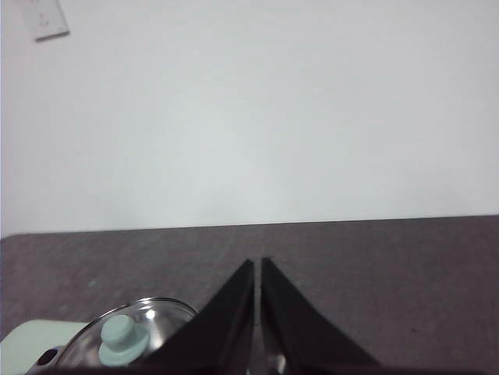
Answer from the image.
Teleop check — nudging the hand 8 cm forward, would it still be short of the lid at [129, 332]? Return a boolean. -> true
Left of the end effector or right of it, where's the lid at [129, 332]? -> left
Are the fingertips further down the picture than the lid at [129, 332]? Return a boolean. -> false
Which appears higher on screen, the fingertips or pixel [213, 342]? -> the fingertips
